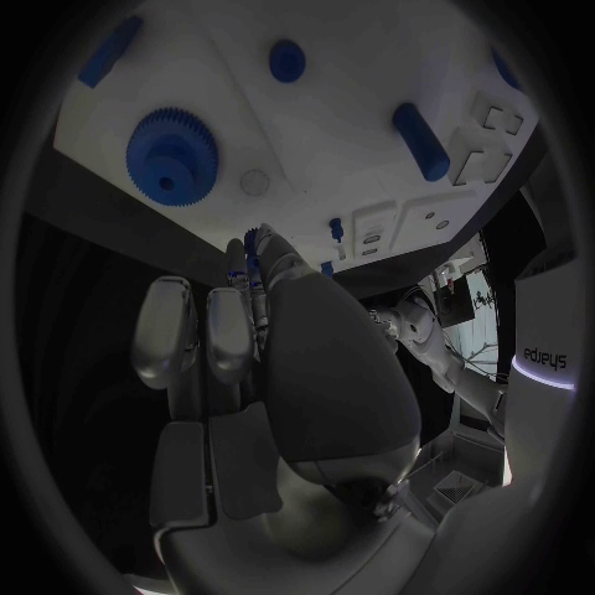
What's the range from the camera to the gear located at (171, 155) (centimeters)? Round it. 6 cm
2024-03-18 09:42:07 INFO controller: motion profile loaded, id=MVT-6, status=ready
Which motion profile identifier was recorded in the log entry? MVT-6
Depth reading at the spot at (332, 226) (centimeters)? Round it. 18 cm
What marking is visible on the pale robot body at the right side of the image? It bears dark lettering that appears upside down.
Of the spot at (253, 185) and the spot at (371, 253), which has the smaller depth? the spot at (253, 185)
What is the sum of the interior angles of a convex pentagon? The interior angles of a convex pentagon sum to 540 degrees.
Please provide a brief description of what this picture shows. A wide-angle wrist view shows a robotic hand with grey fingers reaching toward a white surface holding several blue parts, with another robotic arm in the background.
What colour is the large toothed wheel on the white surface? The large toothed wheel is blue.
